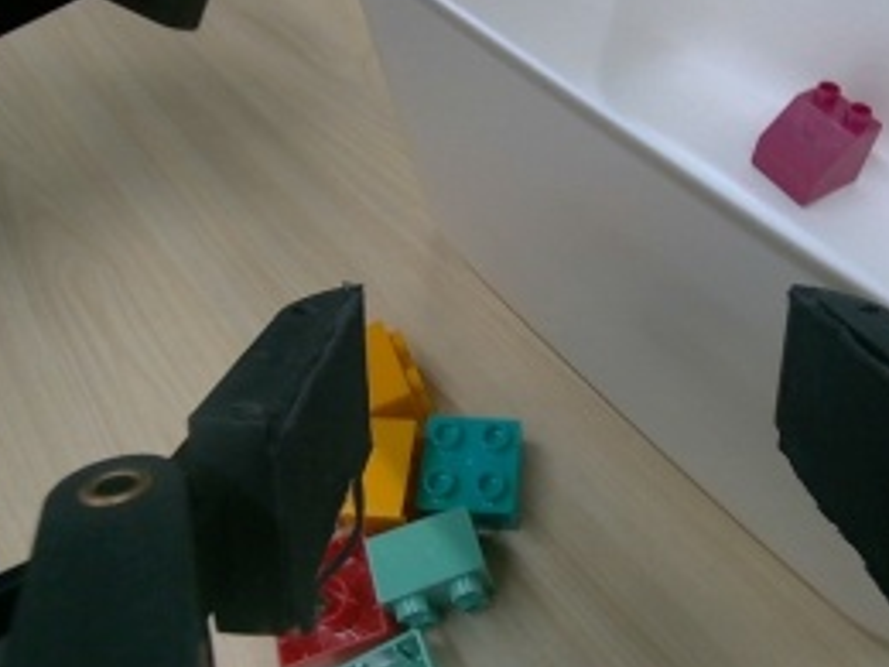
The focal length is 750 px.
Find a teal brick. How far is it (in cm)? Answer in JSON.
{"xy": [429, 569], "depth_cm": 20.8}
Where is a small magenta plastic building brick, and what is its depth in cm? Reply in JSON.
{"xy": [818, 141], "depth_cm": 28.7}
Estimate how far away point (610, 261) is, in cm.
18.0
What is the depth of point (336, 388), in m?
0.08
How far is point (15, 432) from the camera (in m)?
0.28
